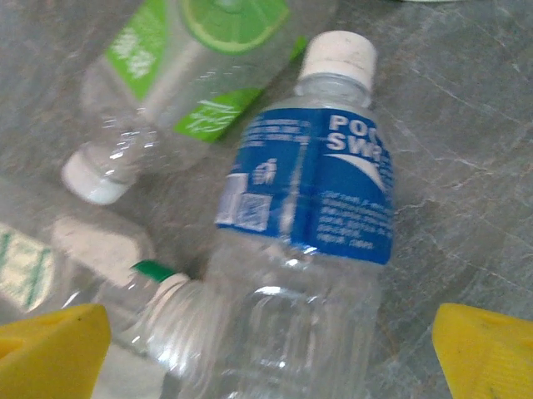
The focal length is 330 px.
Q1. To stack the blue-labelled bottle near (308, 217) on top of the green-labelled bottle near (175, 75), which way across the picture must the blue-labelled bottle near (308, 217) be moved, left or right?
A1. Left.

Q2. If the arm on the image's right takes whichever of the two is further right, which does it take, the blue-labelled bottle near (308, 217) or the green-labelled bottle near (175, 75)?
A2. The blue-labelled bottle.

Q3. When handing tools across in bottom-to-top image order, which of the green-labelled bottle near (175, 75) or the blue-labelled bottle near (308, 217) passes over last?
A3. The green-labelled bottle.

